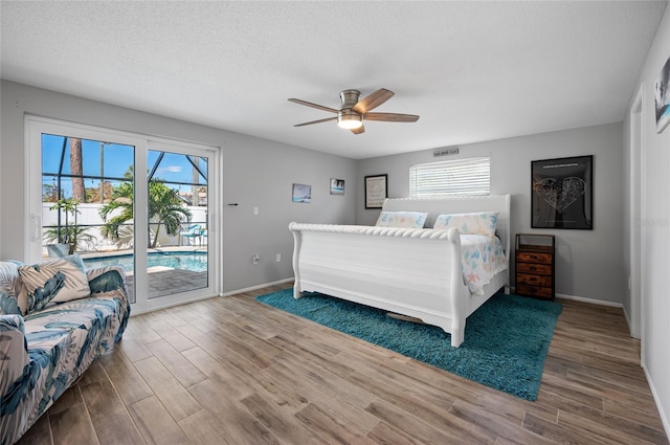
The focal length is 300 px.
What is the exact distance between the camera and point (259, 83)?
256cm

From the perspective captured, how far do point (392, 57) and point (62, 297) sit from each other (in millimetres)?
3031

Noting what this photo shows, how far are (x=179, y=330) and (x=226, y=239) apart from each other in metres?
1.44

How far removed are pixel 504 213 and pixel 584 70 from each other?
7.23 feet

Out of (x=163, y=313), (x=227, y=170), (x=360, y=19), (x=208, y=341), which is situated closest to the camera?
(x=360, y=19)

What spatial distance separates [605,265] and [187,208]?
17.4 ft

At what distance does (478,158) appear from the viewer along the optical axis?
4.61 m

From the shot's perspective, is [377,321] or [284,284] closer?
[377,321]

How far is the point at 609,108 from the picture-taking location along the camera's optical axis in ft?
10.2

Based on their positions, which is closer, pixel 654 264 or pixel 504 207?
pixel 654 264

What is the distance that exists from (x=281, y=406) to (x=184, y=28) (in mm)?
2351

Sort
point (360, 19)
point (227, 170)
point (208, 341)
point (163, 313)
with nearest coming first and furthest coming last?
point (360, 19)
point (208, 341)
point (163, 313)
point (227, 170)

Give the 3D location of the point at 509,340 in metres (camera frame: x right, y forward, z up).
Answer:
(1.52, 2.58, -1.03)

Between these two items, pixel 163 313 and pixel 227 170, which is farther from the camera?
pixel 227 170

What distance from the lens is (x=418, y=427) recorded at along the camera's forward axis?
1.58 meters

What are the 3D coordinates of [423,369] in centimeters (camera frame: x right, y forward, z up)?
(65, 218, -108)

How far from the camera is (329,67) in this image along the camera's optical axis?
2.26 meters

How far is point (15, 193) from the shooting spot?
2545mm

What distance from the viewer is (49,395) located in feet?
5.30

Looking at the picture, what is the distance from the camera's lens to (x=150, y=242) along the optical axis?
345 cm

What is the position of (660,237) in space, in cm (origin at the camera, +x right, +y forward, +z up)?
(186, 170, -8)

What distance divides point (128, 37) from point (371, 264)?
2.64 metres

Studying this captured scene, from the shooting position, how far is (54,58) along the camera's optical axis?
214 cm
